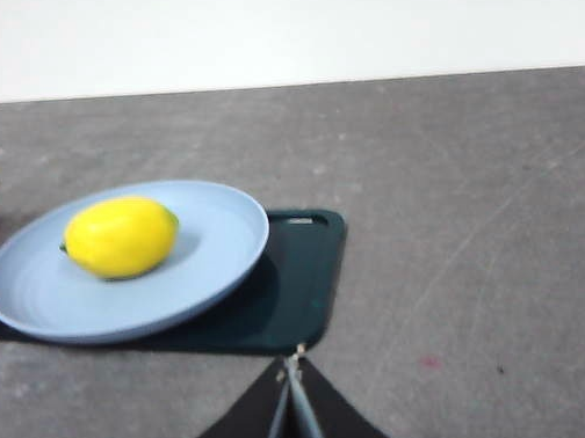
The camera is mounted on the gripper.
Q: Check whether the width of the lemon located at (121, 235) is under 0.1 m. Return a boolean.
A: true
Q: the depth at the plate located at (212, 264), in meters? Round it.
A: Estimated at 0.38 m.
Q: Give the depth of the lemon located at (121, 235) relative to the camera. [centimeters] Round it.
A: Somewhere near 35 cm.
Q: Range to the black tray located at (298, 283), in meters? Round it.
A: Close to 0.36 m.
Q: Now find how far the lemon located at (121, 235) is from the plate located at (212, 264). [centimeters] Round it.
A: That's roughly 7 cm.
